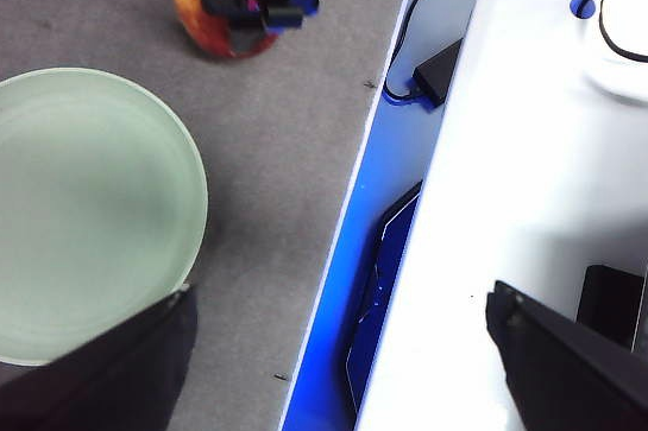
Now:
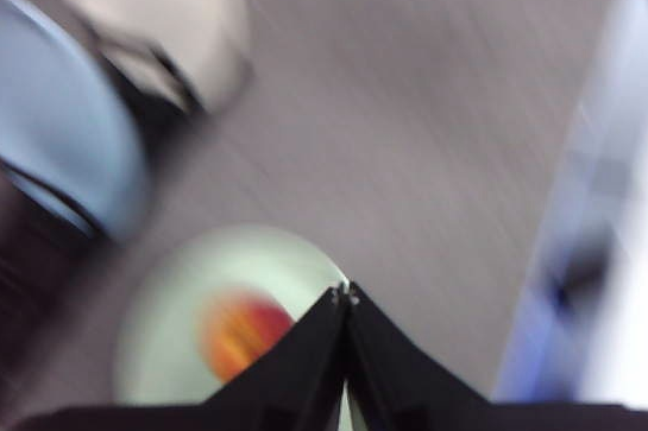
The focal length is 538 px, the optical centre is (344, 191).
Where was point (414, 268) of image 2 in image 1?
[253, 93]
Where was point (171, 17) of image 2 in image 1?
out of view
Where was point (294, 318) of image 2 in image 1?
[119, 167]
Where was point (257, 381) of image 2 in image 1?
on the gripper
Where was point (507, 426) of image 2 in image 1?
on the gripper
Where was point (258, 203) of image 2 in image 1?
[51, 36]
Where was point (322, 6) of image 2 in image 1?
out of view
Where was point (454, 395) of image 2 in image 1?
on the gripper
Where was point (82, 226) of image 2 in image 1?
out of view
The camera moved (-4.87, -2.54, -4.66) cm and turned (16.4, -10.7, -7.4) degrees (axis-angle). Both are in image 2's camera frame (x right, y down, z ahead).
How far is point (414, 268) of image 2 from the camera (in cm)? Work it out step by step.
Match in image 1: (253, 93)
Lens distortion: small
Corrected for the turn = (253, 93) rotated by (-16.4, 10.7, 7.4) degrees = (358, 244)
Shift in x = 358 - 414 = -56 px
Pixels from centre = 358 - 344 = 14 px
Depth = (focal length × move right - pixels from centre × move ahead) / shift = (538 × (-4.87) - 14 × (-4.66)) / (-56) = (-2620.06 - (-65.24)) / (-56) = -2554.82 / (-56) = 45.6 cm
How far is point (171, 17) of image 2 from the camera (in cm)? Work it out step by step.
Match in image 1: out of view, so can't triangulate
Depth ≈ 52.4 cm
